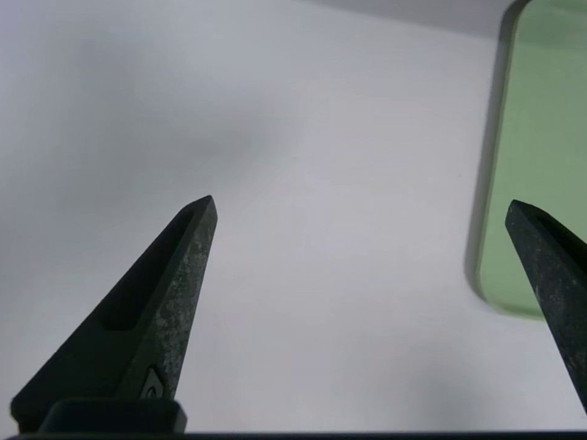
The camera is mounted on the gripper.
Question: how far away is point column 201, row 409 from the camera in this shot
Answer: 31.1 cm

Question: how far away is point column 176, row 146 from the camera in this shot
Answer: 32.1 cm

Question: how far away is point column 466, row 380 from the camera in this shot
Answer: 30.6 cm

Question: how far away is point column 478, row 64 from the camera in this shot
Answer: 31.7 cm

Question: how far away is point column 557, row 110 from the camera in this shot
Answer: 31.2 cm

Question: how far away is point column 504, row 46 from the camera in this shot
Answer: 31.7 cm

